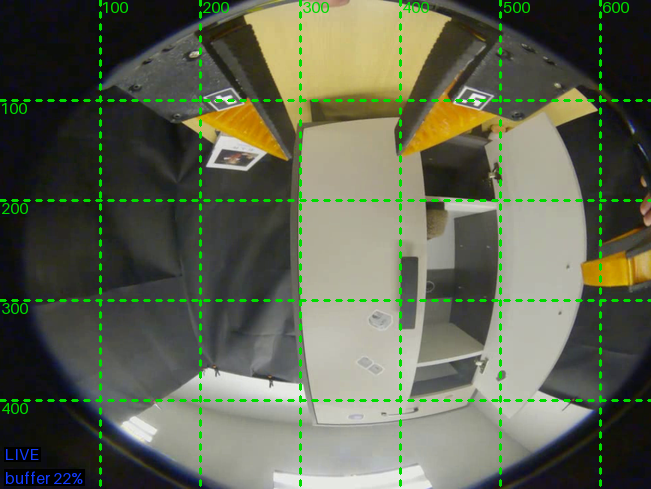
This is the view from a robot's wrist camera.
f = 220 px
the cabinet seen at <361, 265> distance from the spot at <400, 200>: 6.2 inches
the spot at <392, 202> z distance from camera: 15.0 inches
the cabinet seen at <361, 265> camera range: 16.2 inches
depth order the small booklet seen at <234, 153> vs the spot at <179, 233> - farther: the spot at <179, 233>
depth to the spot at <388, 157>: 14.8 inches
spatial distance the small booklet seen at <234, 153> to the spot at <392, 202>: 20.8 inches
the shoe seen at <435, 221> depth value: 15.8 inches
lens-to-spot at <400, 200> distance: 14.9 inches
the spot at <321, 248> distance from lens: 16.9 inches
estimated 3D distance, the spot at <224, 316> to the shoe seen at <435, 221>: 42.8 inches
